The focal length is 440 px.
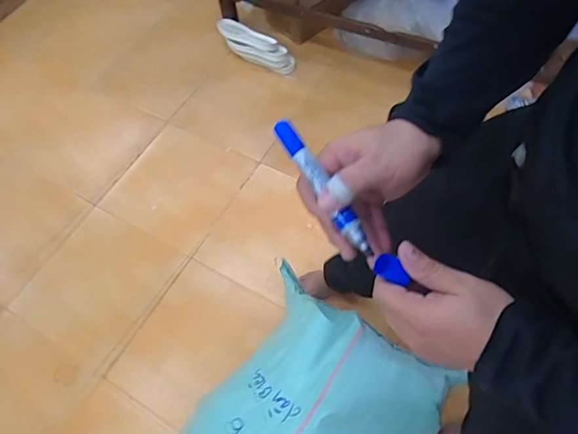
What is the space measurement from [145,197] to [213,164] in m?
0.240

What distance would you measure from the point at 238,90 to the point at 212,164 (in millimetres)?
352

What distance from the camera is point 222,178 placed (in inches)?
55.10

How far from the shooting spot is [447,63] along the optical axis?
0.355 metres

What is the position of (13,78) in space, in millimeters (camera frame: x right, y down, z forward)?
(-1066, -533, 1687)

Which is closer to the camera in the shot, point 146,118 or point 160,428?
point 160,428

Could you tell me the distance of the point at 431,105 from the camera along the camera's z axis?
0.347m

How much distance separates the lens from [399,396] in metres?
0.779

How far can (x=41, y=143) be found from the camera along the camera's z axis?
1480 millimetres

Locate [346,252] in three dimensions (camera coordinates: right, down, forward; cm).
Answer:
(4.9, 3.0, 37.0)

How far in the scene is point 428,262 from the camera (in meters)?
0.343

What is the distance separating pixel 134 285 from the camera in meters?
1.217

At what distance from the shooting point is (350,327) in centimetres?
87.2

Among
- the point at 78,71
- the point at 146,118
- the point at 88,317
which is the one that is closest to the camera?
the point at 88,317

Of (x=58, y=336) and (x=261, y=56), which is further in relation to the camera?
(x=261, y=56)

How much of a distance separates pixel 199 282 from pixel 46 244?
22.30 inches

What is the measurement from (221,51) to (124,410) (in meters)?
1.329

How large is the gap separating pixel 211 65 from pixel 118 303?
98.6 cm

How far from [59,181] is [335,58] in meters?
1.064

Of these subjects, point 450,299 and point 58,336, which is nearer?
point 450,299

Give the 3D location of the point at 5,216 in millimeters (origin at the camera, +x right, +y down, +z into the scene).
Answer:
(-901, -3, 1386)

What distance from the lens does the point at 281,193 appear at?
1.365 meters

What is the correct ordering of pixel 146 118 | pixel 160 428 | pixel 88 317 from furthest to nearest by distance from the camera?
pixel 146 118 → pixel 88 317 → pixel 160 428
